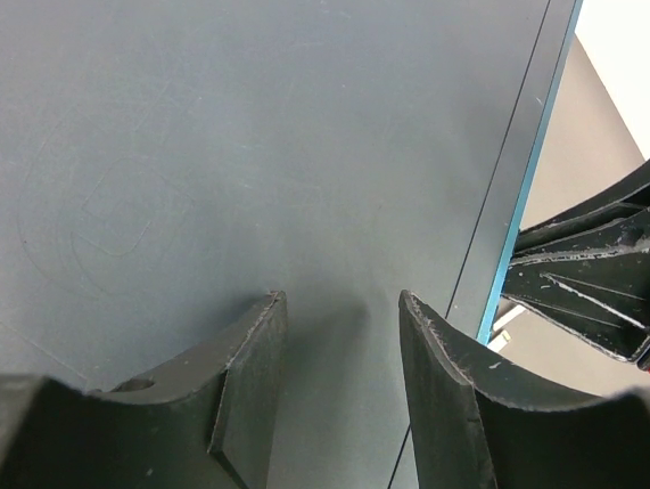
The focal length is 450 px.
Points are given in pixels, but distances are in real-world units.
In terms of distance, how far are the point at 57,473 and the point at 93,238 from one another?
0.372 feet

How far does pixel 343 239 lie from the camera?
0.167m

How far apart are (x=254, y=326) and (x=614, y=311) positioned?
0.534 feet

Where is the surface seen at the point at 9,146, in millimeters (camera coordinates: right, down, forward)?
(-97, -30, 138)

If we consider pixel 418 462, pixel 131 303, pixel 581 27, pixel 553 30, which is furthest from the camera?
pixel 581 27

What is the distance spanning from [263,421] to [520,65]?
0.205 m

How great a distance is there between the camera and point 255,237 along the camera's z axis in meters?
0.157

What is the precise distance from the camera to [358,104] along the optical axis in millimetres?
183

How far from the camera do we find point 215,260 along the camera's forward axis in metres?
0.151

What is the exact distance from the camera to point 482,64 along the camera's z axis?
210 millimetres

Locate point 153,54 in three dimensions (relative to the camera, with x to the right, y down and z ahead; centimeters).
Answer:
(-6.1, -6.8, 15.9)

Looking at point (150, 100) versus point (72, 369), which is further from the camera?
point (150, 100)

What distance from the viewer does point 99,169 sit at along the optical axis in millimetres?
145

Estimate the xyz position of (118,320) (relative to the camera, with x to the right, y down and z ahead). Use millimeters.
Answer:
(-63, 23, 137)

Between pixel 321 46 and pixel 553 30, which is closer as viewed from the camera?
pixel 321 46

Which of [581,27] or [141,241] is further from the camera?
[581,27]

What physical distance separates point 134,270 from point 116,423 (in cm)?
10.5

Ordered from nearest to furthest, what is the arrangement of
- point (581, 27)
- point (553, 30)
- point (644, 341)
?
point (644, 341) < point (553, 30) < point (581, 27)

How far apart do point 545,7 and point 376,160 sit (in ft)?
0.486

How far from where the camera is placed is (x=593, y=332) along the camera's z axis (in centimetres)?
19.8

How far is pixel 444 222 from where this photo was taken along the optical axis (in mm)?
183

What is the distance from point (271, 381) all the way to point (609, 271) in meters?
0.147

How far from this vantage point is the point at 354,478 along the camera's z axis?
5.90 inches
